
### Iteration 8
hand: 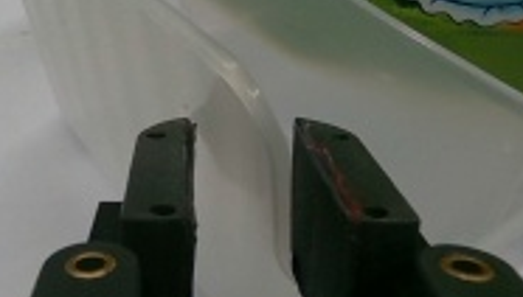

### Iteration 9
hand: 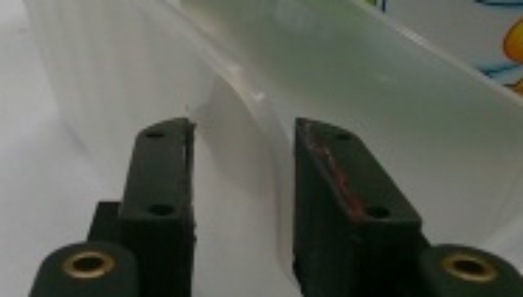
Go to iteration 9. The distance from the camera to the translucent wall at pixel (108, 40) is 113 mm.
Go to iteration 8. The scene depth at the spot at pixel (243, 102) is 83 mm.
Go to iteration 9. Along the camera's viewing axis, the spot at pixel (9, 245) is 164 mm out.
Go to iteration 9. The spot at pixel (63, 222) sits 171 mm from the camera.
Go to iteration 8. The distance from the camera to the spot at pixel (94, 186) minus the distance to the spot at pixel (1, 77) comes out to -31 mm.
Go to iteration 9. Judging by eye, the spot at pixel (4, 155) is 186 mm from the camera.
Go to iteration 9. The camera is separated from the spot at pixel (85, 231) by 170 mm.
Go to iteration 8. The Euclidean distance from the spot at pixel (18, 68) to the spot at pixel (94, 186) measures 67 mm.
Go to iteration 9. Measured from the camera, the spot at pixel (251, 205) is 98 mm away.
